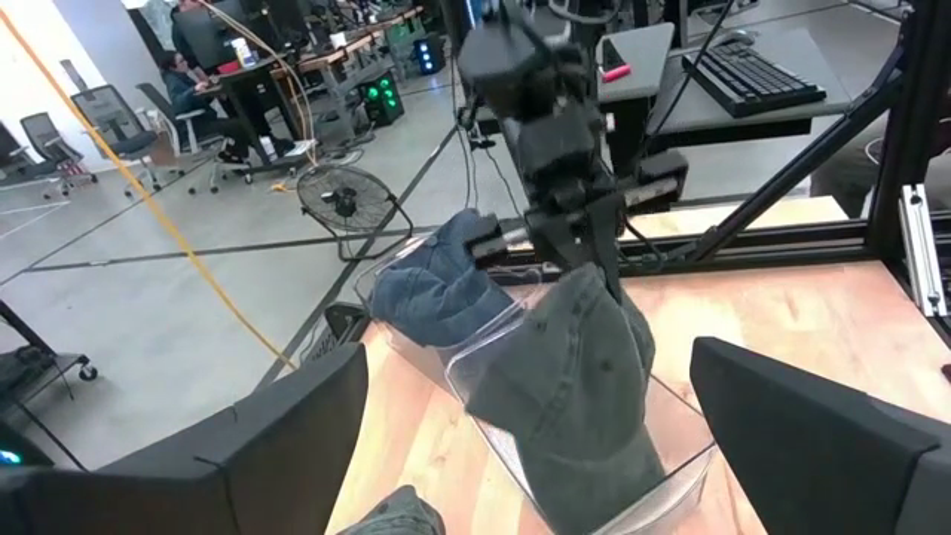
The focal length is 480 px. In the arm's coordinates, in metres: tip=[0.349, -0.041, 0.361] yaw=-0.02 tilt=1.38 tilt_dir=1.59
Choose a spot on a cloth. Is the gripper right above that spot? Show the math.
Cloth: at (609, 473)
Where the gripper would land: below the image
Gap right in the image ~ 0.036 m
Gap up in the image ~ 0.145 m
Image right, in the arm's axes = (cos(yaw), sin(yaw)) = (cos(-0.02), sin(-0.02)) = (1.000, -0.020)
Image up, in the arm's axes = (-sin(yaw), cos(yaw)) = (0.020, 1.000)
Move = gap right * image right + gap up * image up = 0.036 * (1.000, -0.020) + 0.145 * (0.020, 1.000) = (0.039, 0.144) m
Goal = tip + move = (0.349, -0.041) + (0.039, 0.144) = (0.388, 0.103) m
Distance to move = sqrt(0.039**2 + 0.144**2) = 0.149 m
Lined up (within 0.02 m)? 0.149 >= 0.02, so no
